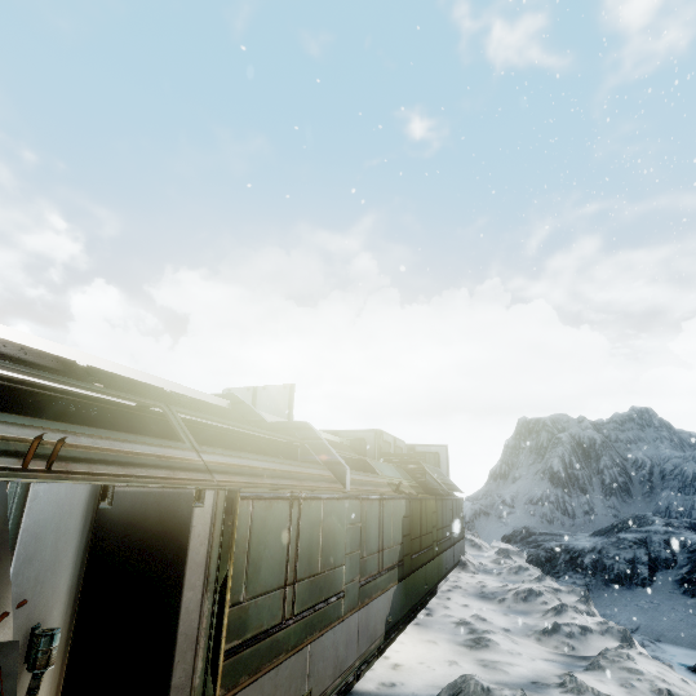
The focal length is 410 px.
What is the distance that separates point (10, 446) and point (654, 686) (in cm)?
977

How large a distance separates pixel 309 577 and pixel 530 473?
114 ft

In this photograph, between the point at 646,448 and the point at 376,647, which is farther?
the point at 646,448

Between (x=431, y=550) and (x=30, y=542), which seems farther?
(x=431, y=550)

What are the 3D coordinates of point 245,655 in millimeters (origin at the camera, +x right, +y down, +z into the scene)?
(-1014, 3056, 3878)

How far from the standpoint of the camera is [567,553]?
60.5 ft

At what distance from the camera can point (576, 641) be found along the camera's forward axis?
30.8ft

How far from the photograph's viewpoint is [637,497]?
3006 cm

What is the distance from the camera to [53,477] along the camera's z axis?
2708mm

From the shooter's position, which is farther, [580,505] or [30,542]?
[580,505]

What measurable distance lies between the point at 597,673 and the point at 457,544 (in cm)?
1010

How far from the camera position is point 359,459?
11.4 m

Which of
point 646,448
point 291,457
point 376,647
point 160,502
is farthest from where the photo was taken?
point 646,448

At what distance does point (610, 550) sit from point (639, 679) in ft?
43.7

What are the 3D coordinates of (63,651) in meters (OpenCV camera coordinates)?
(-1.70, 1.82, 2.32)

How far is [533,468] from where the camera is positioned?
116 feet

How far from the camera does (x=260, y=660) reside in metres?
4.07

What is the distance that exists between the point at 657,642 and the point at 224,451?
14.6m

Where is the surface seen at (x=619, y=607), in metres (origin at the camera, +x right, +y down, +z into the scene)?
(9.34, 9.03, 13.93)

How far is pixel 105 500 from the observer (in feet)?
9.45

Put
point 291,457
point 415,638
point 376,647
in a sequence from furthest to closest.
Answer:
point 291,457 → point 415,638 → point 376,647

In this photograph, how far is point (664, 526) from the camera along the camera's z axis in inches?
809

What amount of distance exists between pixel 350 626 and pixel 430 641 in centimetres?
323
